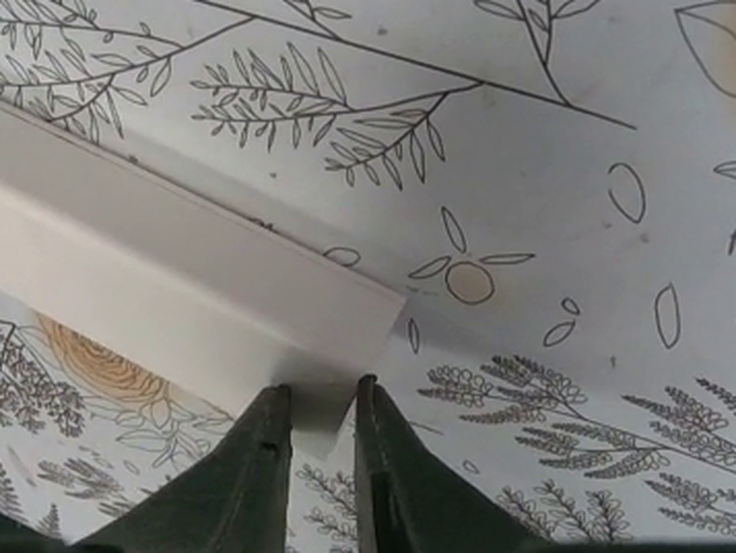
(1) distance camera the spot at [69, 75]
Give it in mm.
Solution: The camera is 157 mm from the spot at [69, 75].
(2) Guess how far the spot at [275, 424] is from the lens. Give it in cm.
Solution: About 12.0 cm from the camera.
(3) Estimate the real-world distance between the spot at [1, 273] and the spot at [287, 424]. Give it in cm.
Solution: I'd say 7.3 cm.
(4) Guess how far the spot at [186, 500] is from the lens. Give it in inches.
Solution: Estimated at 3.5 in.
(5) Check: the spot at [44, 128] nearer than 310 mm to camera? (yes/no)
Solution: Yes
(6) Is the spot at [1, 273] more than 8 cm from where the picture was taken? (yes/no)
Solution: Yes
